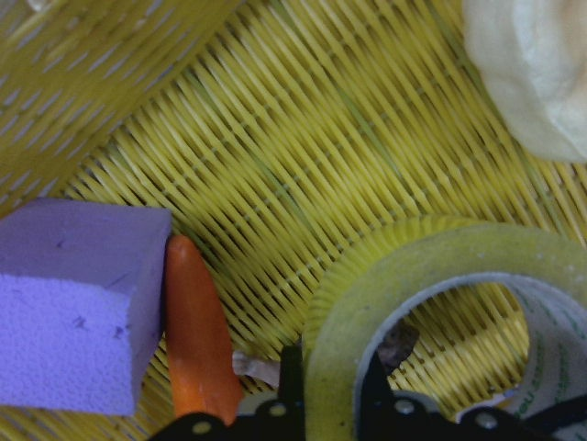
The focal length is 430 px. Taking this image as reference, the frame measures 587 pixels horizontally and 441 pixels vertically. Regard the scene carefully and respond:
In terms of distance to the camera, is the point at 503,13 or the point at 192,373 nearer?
the point at 503,13

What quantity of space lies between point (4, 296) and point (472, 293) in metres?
0.184

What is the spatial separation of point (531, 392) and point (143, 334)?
0.149 metres

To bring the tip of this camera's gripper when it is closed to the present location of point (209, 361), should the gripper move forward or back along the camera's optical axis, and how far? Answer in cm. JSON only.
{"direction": "forward", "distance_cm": 2.5}

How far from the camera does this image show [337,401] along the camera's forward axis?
5.00 inches

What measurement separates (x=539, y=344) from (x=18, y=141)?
0.209 metres

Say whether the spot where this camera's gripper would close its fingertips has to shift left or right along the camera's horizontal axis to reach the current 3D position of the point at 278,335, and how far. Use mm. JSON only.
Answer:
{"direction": "left", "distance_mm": 20}

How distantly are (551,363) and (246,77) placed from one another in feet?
0.525

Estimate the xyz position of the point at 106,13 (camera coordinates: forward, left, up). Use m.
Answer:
(0.131, 0.058, 0.064)

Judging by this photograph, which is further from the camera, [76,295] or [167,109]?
[167,109]

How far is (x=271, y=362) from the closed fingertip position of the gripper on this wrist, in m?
0.038

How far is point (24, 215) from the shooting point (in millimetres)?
168

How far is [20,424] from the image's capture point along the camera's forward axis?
0.176m

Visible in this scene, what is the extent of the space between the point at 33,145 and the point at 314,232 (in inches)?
4.59

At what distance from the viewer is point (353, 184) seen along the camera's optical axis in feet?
0.602

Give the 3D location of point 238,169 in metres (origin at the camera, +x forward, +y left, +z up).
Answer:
(0.184, 0.024, 0.023)

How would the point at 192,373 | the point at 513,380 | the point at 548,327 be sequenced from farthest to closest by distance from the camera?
the point at 513,380, the point at 192,373, the point at 548,327

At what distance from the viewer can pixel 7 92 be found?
135 millimetres

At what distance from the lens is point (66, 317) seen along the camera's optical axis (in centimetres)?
13.8

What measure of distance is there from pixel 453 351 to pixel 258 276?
10.1cm

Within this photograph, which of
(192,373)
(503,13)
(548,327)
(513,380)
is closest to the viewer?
(503,13)

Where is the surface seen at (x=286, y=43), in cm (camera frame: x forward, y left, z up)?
(16.6, 0.3, 7.0)

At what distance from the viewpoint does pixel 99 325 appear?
139 millimetres

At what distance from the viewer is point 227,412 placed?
19.4cm

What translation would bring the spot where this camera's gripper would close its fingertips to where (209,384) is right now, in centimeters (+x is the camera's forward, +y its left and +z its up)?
(2.6, 5.0, -1.3)

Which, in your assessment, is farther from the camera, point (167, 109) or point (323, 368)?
point (167, 109)

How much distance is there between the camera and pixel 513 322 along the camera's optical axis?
198 millimetres
